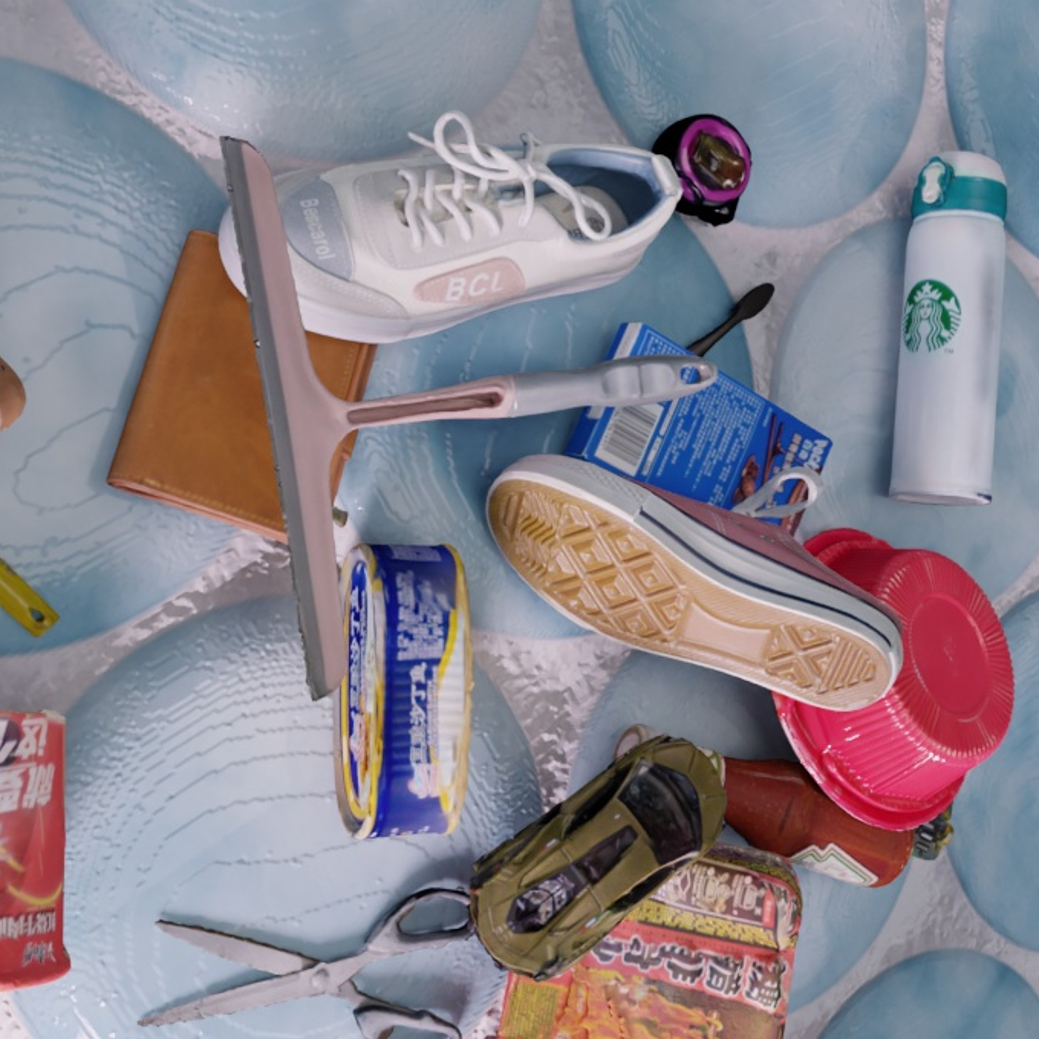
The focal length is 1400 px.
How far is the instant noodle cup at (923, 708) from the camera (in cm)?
86.2
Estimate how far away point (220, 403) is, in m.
0.667
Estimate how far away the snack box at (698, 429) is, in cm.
82.3
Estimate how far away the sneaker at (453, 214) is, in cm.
70.3
